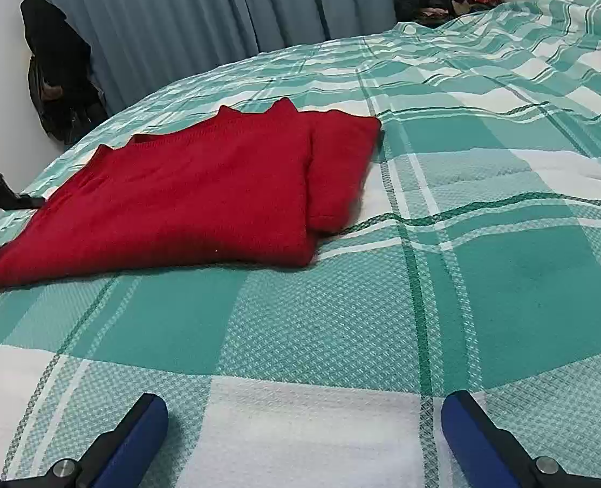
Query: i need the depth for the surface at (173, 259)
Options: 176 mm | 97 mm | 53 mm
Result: 176 mm
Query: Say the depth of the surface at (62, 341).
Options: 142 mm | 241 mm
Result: 142 mm
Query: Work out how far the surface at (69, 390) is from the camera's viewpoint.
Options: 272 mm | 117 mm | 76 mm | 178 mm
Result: 117 mm
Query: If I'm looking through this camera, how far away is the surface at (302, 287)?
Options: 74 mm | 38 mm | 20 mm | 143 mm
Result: 143 mm
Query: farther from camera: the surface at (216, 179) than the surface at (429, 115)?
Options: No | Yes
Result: No
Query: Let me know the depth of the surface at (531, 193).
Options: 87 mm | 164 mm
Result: 164 mm
